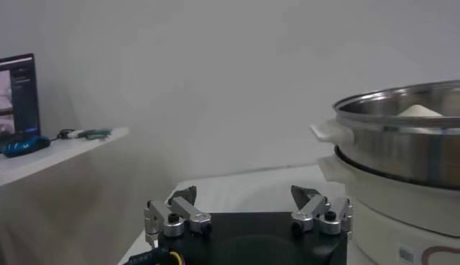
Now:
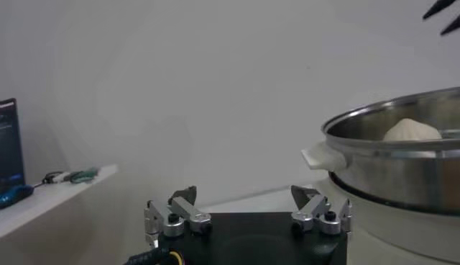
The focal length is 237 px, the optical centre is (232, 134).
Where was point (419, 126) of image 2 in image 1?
[428, 112]
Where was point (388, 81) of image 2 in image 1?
[404, 70]
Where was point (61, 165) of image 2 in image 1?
[74, 124]
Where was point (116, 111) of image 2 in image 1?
[130, 76]
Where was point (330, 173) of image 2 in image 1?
[337, 150]
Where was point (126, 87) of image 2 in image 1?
[141, 52]
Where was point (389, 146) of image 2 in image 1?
[399, 121]
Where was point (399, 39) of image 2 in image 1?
[423, 27]
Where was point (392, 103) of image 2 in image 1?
[405, 90]
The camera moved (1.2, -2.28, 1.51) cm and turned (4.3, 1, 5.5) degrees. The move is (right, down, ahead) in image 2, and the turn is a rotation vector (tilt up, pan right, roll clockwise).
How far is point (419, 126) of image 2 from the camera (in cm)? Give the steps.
Same point in image 1: (428, 112)
Lens distortion: small
Corrected for the turn = (428, 112) rotated by (-4.3, -1, -5.5) degrees = (418, 112)
Disparity in y = 112 - 126 = -14 px
Pixels from centre = 112 - 134 = -22 px
Depth = (focal length * move down - pixels from centre * move ahead) / disparity = (237 * (-2.28) - (-22) * 1.51) / (-14) = (-540.36 - (-33.22)) / (-14) = -507.14 / (-14) = 36.2 cm
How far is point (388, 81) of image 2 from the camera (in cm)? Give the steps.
Same point in image 1: (404, 70)
Lens distortion: small
Corrected for the turn = (404, 70) rotated by (-4.3, -1, -5.5) degrees = (389, 74)
Disparity in y = 74 - 81 = -7 px, too small to triangulate
Depth by eye ~ 63.5 cm
